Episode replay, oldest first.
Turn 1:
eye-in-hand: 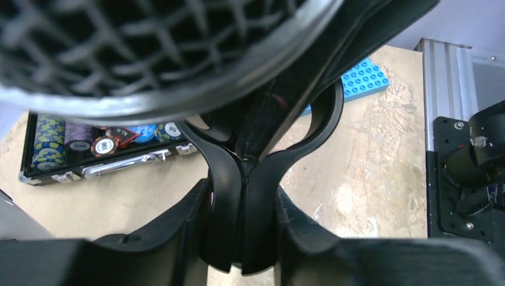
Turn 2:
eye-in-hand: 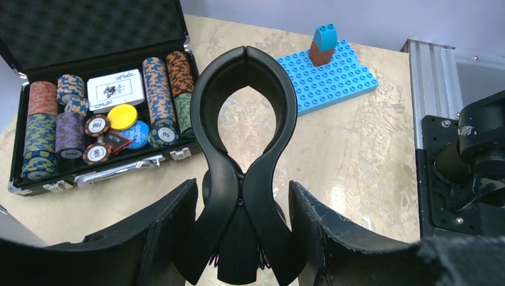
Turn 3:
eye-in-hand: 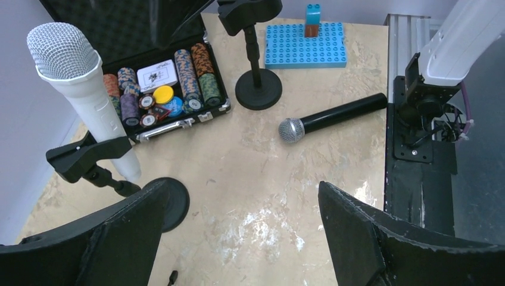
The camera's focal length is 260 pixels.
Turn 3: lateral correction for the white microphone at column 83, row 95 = Left
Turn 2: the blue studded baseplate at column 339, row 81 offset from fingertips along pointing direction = 32.9 centimetres
